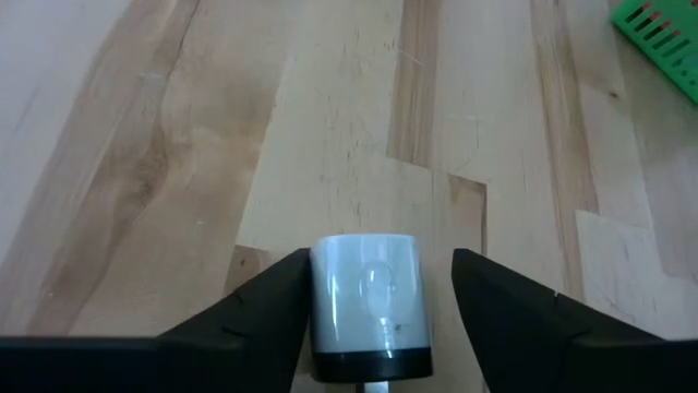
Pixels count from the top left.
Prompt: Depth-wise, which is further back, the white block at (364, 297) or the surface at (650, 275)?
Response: the surface at (650, 275)

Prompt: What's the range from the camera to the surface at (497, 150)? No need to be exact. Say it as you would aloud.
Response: fifteen centimetres

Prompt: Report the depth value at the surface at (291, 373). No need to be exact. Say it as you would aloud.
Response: eight centimetres

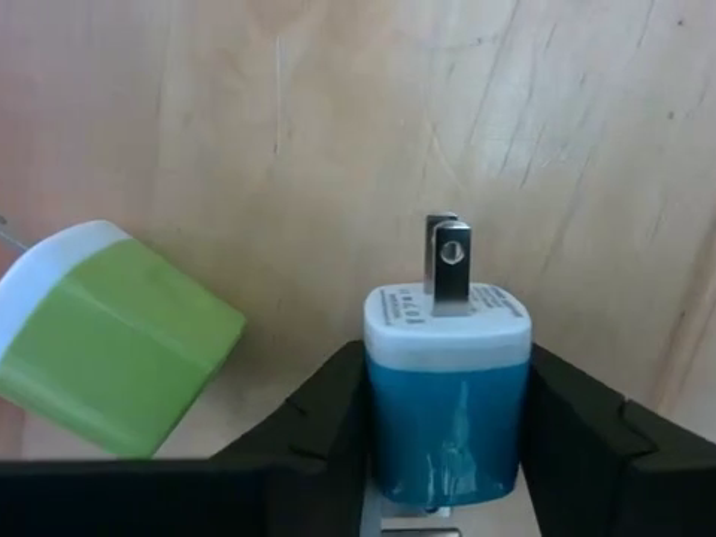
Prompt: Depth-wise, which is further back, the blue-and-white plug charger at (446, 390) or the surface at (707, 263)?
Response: the surface at (707, 263)

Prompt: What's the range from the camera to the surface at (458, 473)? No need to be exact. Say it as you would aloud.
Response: eight centimetres

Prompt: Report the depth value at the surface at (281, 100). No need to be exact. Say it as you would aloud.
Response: ten centimetres

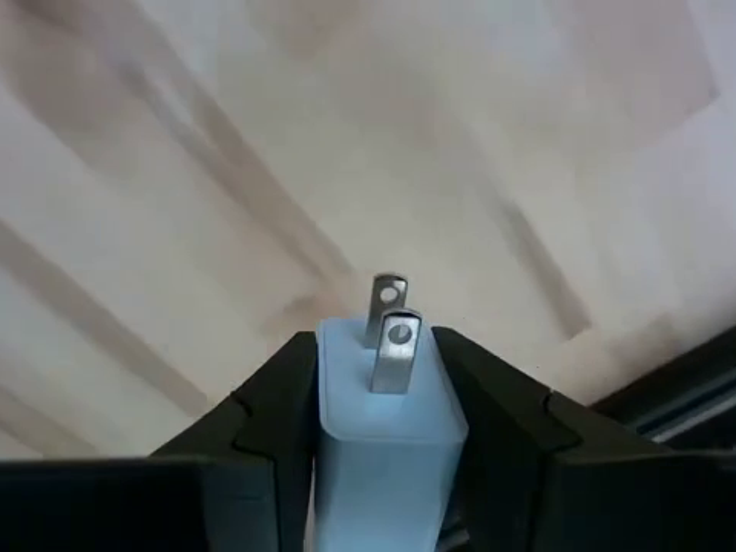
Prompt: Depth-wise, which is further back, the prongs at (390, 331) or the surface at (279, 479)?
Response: the prongs at (390, 331)

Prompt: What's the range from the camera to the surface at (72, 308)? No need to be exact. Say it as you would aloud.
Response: twenty-two centimetres

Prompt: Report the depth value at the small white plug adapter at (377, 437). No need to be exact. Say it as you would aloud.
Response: eight centimetres

